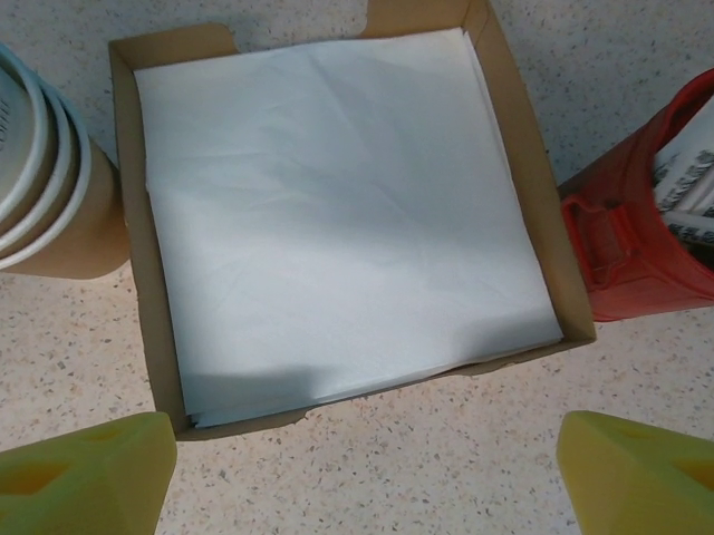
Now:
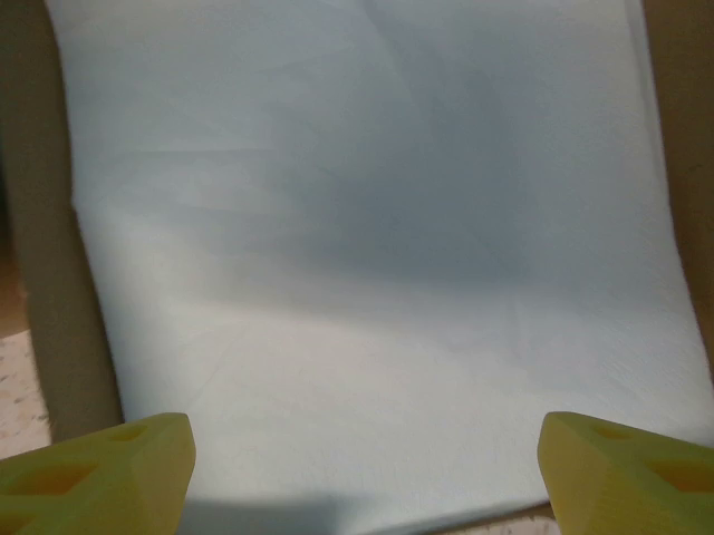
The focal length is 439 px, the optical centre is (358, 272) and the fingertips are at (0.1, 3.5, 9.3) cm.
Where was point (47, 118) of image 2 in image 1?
[135, 138]
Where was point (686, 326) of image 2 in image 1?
[526, 248]
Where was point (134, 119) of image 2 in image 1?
[184, 139]
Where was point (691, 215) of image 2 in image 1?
[521, 182]
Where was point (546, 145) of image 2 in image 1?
[431, 147]
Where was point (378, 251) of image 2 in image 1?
[334, 210]
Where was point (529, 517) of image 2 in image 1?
[442, 376]
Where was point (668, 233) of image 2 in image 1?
[512, 195]
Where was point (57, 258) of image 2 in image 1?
[140, 215]
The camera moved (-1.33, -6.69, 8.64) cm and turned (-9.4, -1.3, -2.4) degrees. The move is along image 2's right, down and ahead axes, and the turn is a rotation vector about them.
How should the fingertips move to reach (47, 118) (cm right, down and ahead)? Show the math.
Match in image 1: (135, 138)
Lens distortion: small
Without the rotation = (135, 138) rotated by (9.4, 1.3, 2.4) degrees = (140, 47)
Disparity in x = 140 − 47 = 93 px
Pixels from centre = 140 − 358 = -218 px
Depth = (focal length × move right − pixels from centre × move ahead) / disparity = (439 × (-1.33) − (-218) × 8.64) / 93 = (-583.87 − (-1883.52)) / 93 = 1299.65 / 93 = 14.0 cm
Right of the camera ≈ -10.1 cm
Down from the camera ≈ -5.0 cm
Offset = (right, down, depth) − fingertips = (-10.1, -5.0, 14.0) − (0.1, 3.5, 9.3) = (-10.2, -8.5, 4.7) cm
Between the fingers? no
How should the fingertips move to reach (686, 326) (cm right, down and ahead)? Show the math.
Match in image 1: (526, 248)
Lens distortion: small
Without the rotation = (526, 248) rotated by (9.4, 1.3, 2.4) degrees = (544, 181)
Disparity in y = 181 − 326 = -145 px
Pixels from centre = 181 − 272 = -91 px
Depth = (focal length × move down − pixels from centre × move ahead) / disparity = (439 × (-6.69) − (-91) × 8.64) / (-145) = (-2936.91 − (-786.24)) / (-145) = -2150.67 / (-145) = 14.8 cm
Right of the camera ≈ 11.2 cm
Down from the camera ≈ 1.9 cm
Offset = (right, down, depth) − fingertips = (11.2, 1.9, 14.8) − (0.1, 3.5, 9.3) = (11.1, -1.6, 5.5) cm
Between the fingers? no
